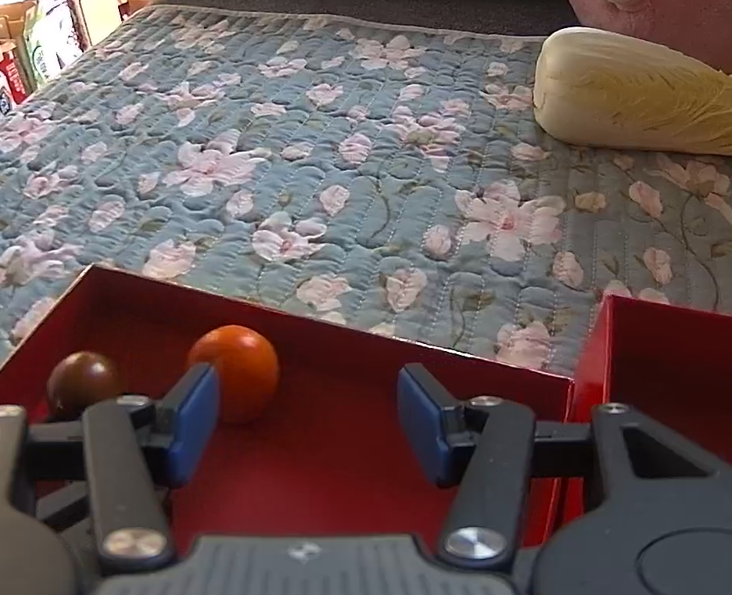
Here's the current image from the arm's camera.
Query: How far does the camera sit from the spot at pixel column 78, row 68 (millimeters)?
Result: ~510 millimeters
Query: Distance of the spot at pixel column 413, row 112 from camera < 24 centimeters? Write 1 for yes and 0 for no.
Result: 0
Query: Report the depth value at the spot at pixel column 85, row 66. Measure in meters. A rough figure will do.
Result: ~0.51 meters
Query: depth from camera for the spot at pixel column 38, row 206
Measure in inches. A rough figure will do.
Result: ~14 inches
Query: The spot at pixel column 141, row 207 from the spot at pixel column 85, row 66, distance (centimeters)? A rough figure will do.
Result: ~27 centimeters
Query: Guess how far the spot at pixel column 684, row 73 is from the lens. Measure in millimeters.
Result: ~333 millimeters
